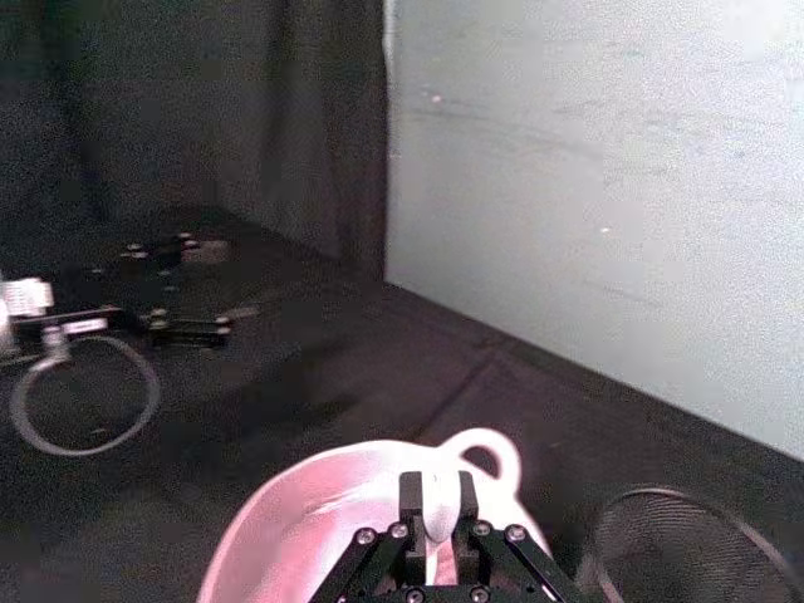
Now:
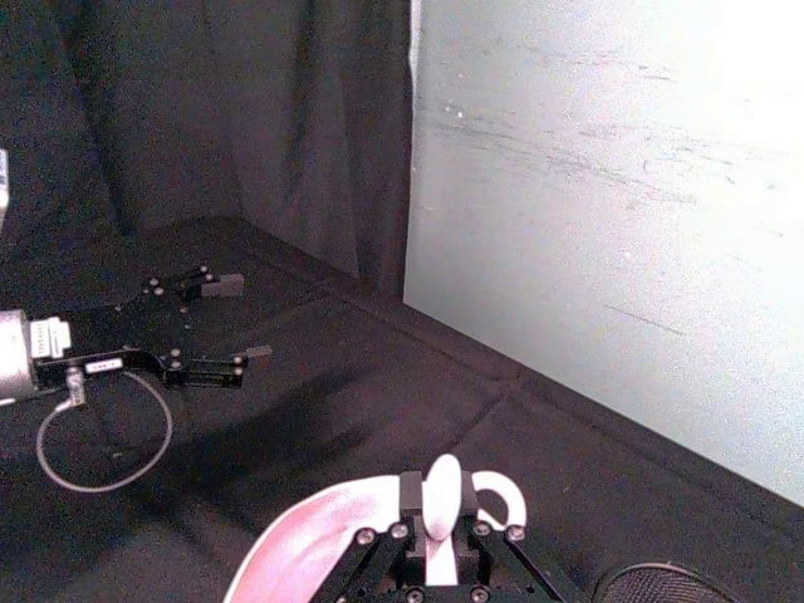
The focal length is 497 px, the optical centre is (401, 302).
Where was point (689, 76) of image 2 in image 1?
[657, 50]
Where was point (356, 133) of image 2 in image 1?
[333, 120]
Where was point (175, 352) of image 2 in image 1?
[157, 311]
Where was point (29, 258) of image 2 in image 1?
[0, 246]
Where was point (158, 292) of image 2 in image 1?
[139, 255]
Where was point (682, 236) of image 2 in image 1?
[657, 209]
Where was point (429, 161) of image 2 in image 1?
[406, 147]
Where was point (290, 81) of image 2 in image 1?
[266, 66]
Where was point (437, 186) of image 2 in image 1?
[416, 172]
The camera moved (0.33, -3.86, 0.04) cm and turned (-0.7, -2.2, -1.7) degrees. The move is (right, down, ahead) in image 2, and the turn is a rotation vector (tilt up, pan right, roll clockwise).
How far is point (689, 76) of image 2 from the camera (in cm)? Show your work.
Match in image 1: (657, 50)
Lens distortion: small
With the camera's turn undone = (657, 50) rotated by (0.7, 2.2, 1.7) degrees = (691, 45)
Disparity in y = 45 - 76 = -31 px
Pixels from centre = 45 - 302 = -257 px
Depth = (focal length * move down - pixels from centre * move ahead) / disparity = (497 * (-3.86) - (-257) * 0.04) / (-31) = (-1918.42 - (-10.28)) / (-31) = -1908.14 / (-31) = 61.6 cm
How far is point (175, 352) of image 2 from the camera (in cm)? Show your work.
Match in image 1: (157, 311)
Lens distortion: small
With the camera's turn undone = (157, 311) rotated by (0.7, 2.2, 1.7) degrees = (180, 298)
Disparity in y = 298 - 352 = -54 px
Pixels from centre = 298 - 302 = -4 px
Depth = (focal length * move down - pixels from centre * move ahead) / disparity = (497 * (-3.86) - (-4) * 0.04) / (-54) = (-1918.42 - (-0.16)) / (-54) = -1918.26 / (-54) = 35.5 cm
